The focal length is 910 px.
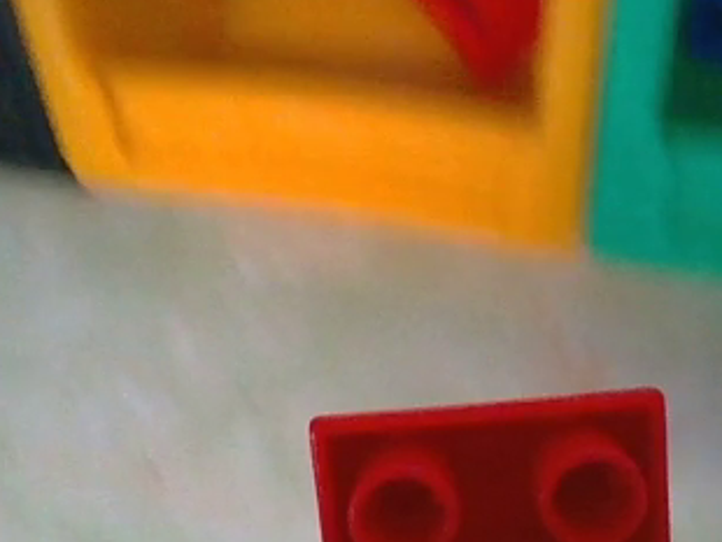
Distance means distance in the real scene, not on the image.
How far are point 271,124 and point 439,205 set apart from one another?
0.040m

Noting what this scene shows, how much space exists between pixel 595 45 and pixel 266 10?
0.120 meters

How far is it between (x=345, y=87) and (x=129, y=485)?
0.381ft

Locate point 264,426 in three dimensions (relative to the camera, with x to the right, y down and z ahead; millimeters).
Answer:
(-24, 39, 229)

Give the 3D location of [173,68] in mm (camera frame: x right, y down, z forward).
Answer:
(-46, -50, 240)

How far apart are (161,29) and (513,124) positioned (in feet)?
0.321

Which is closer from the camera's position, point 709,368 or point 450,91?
point 709,368

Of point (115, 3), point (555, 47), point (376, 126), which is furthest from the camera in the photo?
point (115, 3)

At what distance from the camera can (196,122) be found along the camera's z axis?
20.8 centimetres

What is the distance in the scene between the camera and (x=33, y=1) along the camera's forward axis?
0.202 m

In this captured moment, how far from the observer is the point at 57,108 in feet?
0.710

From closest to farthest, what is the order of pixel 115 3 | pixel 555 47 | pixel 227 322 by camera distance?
pixel 555 47 → pixel 115 3 → pixel 227 322

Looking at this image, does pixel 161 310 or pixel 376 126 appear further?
pixel 161 310

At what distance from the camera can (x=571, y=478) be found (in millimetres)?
74

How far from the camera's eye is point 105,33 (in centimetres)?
21.5

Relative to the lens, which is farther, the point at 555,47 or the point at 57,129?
the point at 57,129

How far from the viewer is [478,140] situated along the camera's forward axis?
0.611ft

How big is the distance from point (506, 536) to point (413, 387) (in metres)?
0.148

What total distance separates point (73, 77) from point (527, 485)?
16.6cm

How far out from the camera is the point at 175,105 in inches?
8.20

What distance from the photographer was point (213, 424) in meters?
0.233

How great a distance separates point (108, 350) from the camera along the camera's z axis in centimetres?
24.7

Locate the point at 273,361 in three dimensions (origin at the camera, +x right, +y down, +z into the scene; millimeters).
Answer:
(-22, 23, 234)
